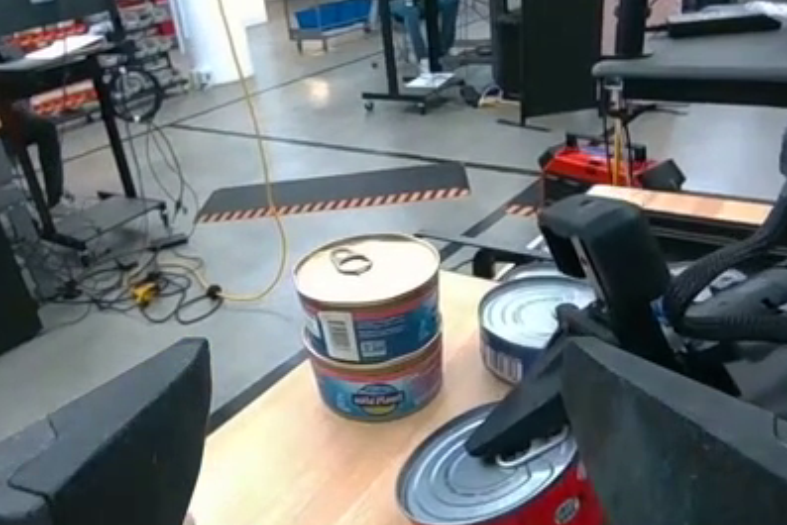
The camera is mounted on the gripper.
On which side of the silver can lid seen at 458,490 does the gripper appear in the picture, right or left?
Left
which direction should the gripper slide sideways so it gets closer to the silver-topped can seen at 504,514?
Right
